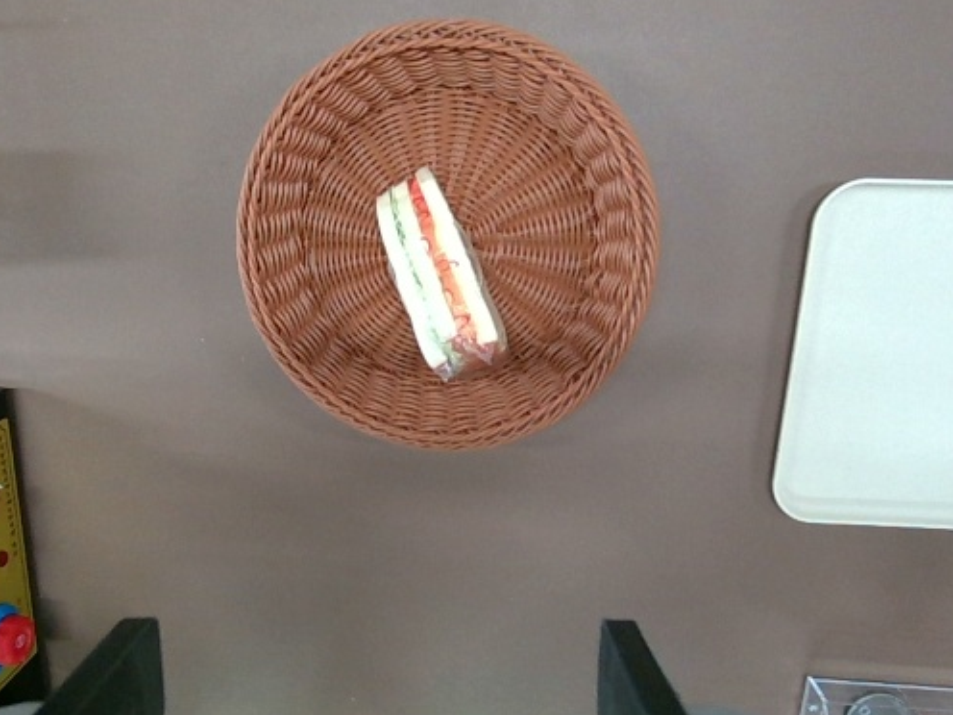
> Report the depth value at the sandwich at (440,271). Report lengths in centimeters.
48.1 centimeters.
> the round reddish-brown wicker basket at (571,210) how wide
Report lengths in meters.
Around 0.290 meters, I'd say.
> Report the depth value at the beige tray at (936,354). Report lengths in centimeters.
The beige tray at (936,354) sits about 55.5 centimeters away.
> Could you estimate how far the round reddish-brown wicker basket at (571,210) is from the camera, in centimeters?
It's roughly 53.9 centimeters from the lens.
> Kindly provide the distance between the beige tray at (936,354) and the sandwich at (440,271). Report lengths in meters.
Just about 0.382 meters.
